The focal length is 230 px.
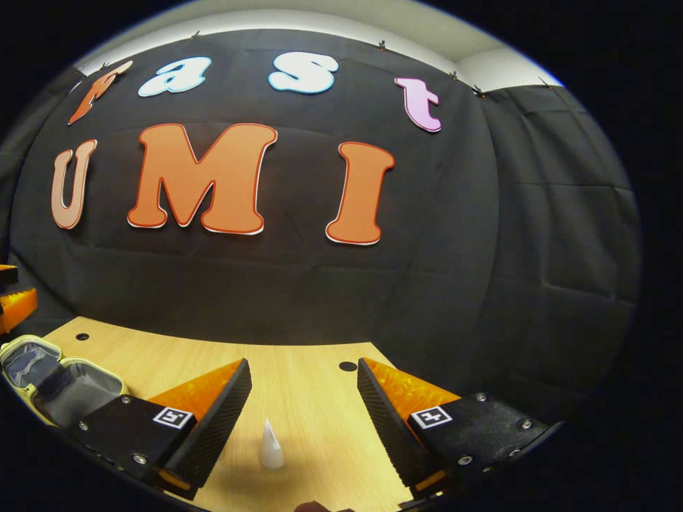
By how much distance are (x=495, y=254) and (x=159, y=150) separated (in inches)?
39.65

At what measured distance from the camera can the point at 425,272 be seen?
2.188 ft

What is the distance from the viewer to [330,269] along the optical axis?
0.56 meters

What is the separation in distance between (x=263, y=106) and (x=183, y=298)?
1.874 feet

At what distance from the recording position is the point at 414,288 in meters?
0.67

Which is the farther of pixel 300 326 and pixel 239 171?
pixel 300 326

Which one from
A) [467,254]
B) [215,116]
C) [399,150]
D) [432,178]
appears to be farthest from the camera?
[467,254]

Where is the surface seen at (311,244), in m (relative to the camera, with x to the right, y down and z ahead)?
(-0.068, -0.029, 0.527)

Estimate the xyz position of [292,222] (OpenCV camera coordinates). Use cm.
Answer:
(-10.8, -8.5, 49.7)

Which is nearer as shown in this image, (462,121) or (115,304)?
(115,304)

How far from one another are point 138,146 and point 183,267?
14.75 inches

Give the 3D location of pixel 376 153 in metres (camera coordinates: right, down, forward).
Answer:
(0.099, -0.297, 0.528)

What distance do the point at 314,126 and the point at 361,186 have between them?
20.3 cm

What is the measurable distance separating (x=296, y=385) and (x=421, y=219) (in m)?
0.58

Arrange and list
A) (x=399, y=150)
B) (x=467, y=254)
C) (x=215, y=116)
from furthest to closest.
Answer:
(x=467, y=254) → (x=399, y=150) → (x=215, y=116)

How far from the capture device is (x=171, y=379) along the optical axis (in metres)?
0.31

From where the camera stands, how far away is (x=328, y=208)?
0.52 meters

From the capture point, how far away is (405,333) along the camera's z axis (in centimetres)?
71.0

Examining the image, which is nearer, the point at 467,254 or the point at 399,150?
the point at 399,150

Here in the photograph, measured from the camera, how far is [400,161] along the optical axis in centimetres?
55.9

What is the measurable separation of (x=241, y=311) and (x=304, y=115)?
0.57 metres

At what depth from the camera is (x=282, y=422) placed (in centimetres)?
30.1

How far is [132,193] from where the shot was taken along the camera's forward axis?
34.0 cm
